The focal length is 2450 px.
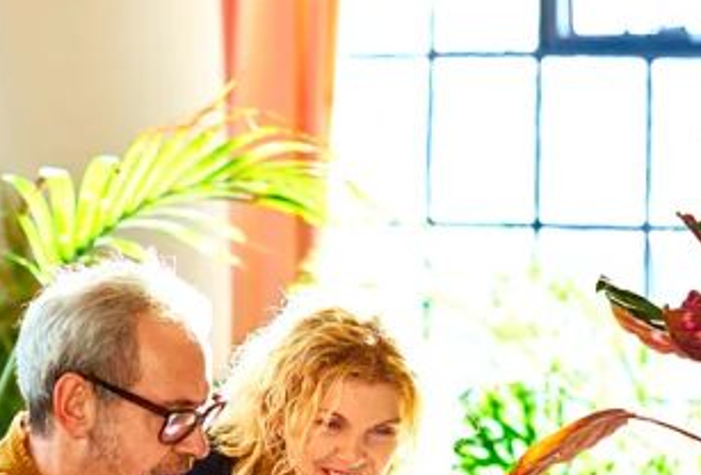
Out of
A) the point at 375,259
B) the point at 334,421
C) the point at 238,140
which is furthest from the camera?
the point at 375,259

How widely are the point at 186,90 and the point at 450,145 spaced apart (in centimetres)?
77

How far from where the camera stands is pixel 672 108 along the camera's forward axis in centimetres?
690

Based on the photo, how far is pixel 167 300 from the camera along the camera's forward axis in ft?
10.6

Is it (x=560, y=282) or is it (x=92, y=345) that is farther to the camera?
(x=560, y=282)

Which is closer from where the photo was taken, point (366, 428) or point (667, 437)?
point (366, 428)

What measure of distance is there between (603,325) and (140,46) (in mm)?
1592

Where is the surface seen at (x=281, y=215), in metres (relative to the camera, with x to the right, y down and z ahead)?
(-0.18, -0.06, 6.54)

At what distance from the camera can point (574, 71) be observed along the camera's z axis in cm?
698

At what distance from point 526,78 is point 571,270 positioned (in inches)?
24.2

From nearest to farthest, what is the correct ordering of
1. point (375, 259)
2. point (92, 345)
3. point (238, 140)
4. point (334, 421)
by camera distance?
1. point (92, 345)
2. point (334, 421)
3. point (238, 140)
4. point (375, 259)

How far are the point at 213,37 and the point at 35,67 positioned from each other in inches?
21.2

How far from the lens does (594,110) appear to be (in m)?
6.96

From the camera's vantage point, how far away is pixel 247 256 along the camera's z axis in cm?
662

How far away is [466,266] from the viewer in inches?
270

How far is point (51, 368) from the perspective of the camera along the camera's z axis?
319 cm

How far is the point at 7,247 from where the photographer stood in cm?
678

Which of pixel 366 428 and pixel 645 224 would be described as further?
pixel 645 224

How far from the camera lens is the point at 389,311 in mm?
3894

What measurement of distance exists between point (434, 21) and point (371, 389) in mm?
3411

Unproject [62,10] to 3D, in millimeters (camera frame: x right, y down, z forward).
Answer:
(-822, -650, 7060)

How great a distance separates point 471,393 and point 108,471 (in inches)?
129

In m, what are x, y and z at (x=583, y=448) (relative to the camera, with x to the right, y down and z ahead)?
(0.39, 0.35, 4.05)
